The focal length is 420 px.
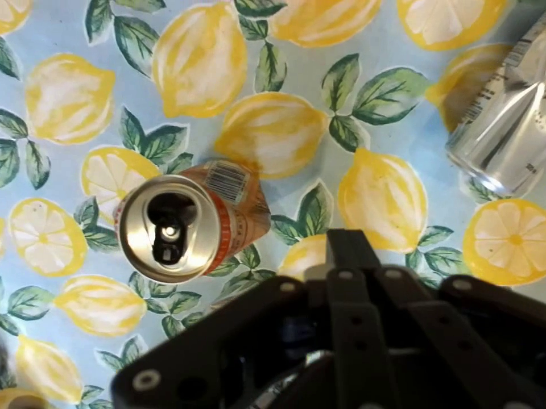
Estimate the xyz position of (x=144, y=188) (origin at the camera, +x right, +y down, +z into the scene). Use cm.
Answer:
(-6.4, -0.8, 20.7)

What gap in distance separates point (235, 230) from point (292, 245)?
151 mm

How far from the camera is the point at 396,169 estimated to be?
325 millimetres

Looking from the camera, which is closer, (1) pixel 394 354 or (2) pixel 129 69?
(1) pixel 394 354

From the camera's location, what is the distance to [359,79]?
1.003 ft

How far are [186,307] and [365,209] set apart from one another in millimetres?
190

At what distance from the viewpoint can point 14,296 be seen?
0.413 metres

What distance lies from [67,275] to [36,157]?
0.377 ft

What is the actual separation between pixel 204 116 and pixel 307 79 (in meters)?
0.085

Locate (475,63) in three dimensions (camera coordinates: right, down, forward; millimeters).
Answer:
(142, -99, 293)

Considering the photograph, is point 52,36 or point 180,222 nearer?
point 180,222

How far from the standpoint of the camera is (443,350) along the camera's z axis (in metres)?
0.088

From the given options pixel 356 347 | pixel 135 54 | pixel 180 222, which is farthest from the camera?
pixel 135 54

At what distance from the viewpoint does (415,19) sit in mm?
288

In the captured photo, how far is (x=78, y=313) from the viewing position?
0.411m

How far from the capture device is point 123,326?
16.12 inches

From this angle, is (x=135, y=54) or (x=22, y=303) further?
(x=22, y=303)

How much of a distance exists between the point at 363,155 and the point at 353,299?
0.225 m

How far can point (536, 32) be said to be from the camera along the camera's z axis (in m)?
0.252

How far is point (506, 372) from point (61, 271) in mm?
402

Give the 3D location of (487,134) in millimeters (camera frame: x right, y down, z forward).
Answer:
(135, -44, 262)

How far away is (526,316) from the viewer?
0.106m

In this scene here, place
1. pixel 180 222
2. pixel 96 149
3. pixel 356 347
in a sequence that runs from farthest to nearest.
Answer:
pixel 96 149 → pixel 180 222 → pixel 356 347
